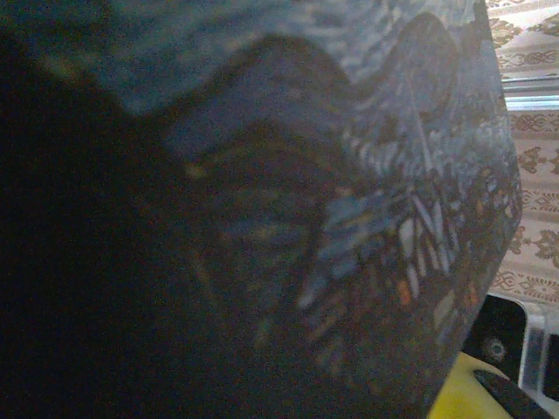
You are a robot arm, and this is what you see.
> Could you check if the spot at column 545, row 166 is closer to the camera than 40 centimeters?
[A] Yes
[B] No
B
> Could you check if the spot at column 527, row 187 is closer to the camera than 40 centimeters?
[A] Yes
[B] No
B
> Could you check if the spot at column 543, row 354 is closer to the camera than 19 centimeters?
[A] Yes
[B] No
A
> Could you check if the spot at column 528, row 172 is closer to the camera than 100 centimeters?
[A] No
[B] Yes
B
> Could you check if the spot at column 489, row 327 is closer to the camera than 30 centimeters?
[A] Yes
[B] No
A
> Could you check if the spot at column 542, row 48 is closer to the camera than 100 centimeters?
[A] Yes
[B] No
A
